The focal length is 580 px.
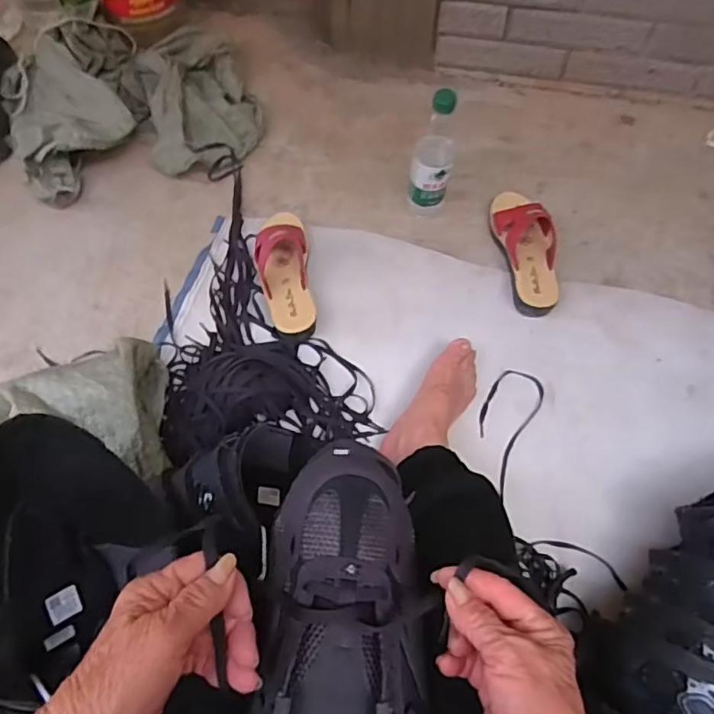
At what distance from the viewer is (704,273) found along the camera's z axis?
3.208 ft

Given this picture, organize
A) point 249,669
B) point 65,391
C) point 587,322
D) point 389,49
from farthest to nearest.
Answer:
1. point 389,49
2. point 587,322
3. point 65,391
4. point 249,669

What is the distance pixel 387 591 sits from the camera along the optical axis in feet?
1.235

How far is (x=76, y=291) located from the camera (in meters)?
0.923

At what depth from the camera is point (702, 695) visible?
545 mm

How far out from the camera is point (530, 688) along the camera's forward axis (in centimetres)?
30.0

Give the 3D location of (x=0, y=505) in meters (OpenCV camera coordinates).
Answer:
(-0.272, 0.113, 0.440)

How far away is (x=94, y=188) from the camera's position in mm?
1003

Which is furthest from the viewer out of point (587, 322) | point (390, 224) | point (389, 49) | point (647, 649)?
point (389, 49)

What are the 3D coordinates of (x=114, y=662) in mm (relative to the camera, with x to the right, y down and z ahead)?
(-116, 146, 275)

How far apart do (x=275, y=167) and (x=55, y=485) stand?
71.1cm

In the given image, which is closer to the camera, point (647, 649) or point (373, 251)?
point (647, 649)

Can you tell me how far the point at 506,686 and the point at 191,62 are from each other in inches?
45.53

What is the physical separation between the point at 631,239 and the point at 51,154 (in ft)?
3.220

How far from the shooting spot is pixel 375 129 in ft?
3.545

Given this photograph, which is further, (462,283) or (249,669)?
(462,283)

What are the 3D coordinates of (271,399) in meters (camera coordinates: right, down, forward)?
(-0.116, 0.058, 0.788)

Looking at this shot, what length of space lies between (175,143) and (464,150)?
511 mm

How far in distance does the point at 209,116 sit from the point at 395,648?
952 mm

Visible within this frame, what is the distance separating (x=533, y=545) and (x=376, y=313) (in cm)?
39.8

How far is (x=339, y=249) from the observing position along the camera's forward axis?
93.5 cm

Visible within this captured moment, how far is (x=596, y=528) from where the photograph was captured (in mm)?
762
